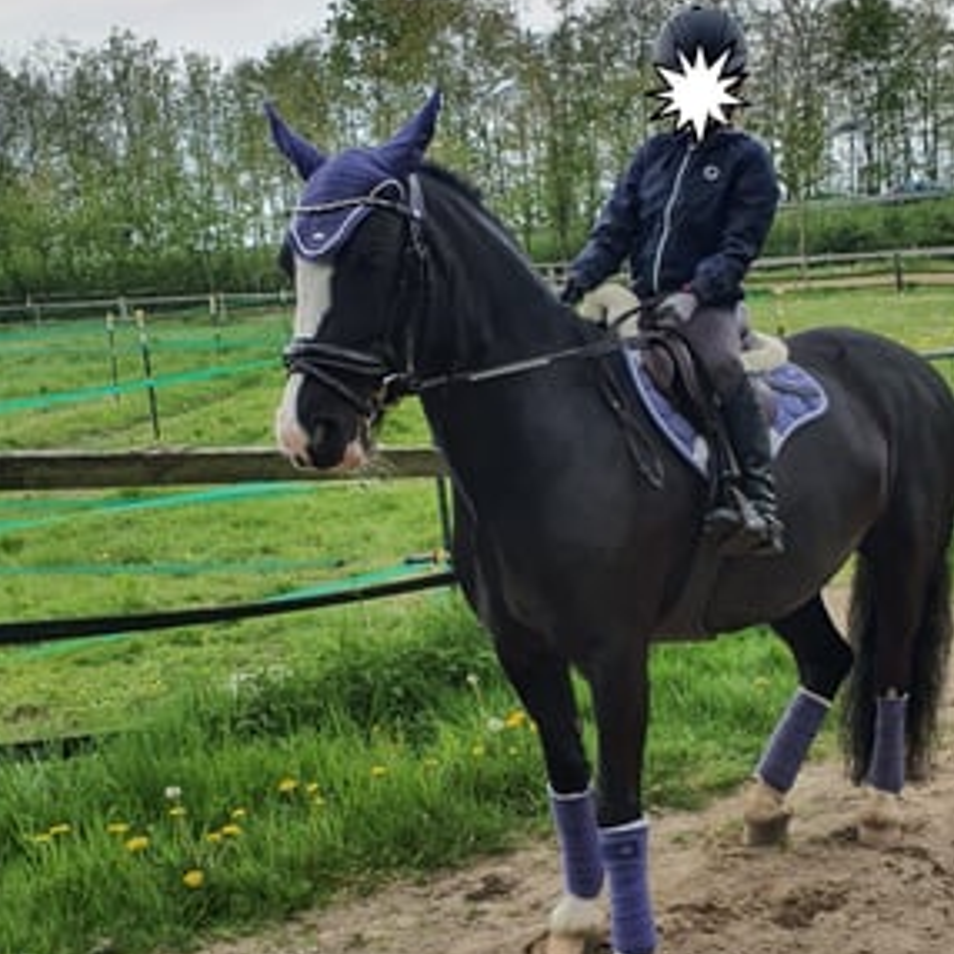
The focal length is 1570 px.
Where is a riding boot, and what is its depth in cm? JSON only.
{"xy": [748, 478], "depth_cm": 356.2}
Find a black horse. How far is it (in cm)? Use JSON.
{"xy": [622, 515], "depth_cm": 338.7}
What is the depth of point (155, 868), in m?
4.155
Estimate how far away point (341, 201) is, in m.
2.990
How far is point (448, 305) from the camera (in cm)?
321.4
